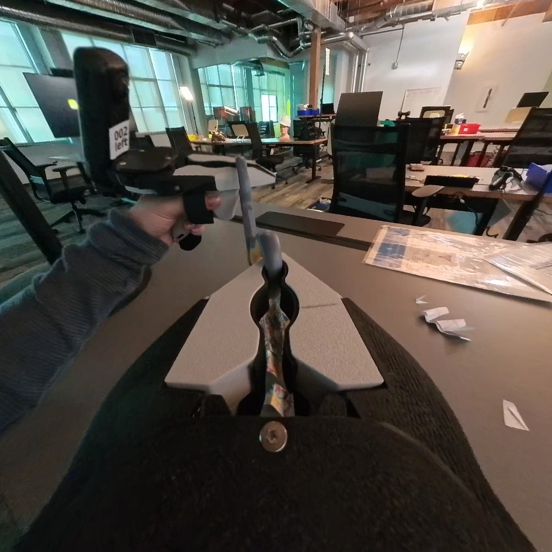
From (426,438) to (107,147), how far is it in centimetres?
29.9

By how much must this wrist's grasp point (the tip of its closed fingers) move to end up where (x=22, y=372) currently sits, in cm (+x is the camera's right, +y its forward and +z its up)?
(-24.3, 6.9, -10.6)

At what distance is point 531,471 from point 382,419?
27.0 cm

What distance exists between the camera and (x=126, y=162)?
232 mm

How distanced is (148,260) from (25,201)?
0.812 ft

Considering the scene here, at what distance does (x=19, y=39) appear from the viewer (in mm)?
4461

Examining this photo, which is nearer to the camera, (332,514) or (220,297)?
(332,514)

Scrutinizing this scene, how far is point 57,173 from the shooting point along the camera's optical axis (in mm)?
3367

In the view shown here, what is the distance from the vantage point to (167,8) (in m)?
4.281

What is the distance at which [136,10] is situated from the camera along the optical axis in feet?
14.223

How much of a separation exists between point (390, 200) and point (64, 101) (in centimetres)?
627.7

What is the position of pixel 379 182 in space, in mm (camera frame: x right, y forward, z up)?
(546, 1228, 498)

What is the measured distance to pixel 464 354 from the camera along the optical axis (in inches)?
11.45

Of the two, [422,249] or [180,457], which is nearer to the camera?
[180,457]

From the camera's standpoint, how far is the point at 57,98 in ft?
14.036

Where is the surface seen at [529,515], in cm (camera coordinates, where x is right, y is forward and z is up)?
(19.2, 17.5, -18.1)

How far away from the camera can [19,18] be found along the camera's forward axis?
3.974 m

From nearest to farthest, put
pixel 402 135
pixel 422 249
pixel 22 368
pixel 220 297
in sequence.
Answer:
pixel 220 297 < pixel 22 368 < pixel 422 249 < pixel 402 135

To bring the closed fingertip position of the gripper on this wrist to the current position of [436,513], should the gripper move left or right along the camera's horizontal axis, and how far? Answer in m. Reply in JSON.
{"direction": "right", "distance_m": 0.028}

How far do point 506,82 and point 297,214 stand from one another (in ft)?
24.396

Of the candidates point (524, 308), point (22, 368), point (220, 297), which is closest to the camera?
point (220, 297)

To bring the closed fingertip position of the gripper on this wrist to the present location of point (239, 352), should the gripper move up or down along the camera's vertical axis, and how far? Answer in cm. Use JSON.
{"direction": "down", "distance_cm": 3.8}

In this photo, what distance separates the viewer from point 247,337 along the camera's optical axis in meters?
0.079

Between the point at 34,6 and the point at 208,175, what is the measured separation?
728.5cm

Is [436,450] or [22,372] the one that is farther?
[22,372]

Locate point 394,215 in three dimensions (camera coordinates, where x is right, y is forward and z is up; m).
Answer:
(0.649, 1.274, 0.331)

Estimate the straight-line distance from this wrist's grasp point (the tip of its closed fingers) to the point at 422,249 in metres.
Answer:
0.479
